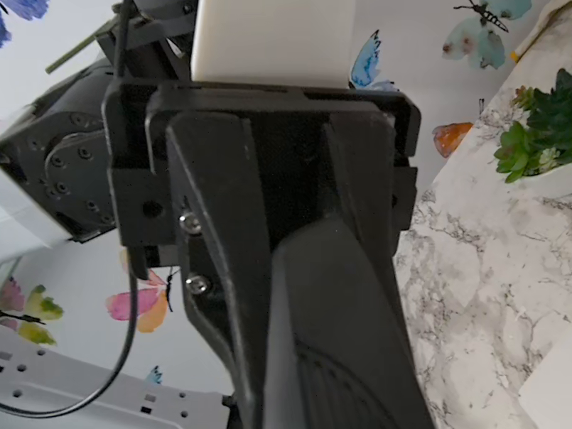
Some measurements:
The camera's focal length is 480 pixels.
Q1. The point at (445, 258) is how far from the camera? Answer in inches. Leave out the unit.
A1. 20.2

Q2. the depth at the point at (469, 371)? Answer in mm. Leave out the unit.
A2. 401

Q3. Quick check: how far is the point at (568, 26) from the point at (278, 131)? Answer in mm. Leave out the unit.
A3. 537

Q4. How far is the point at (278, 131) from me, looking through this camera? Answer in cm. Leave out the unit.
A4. 12.8

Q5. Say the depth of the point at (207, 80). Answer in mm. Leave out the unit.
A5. 145

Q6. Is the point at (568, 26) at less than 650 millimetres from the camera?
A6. yes

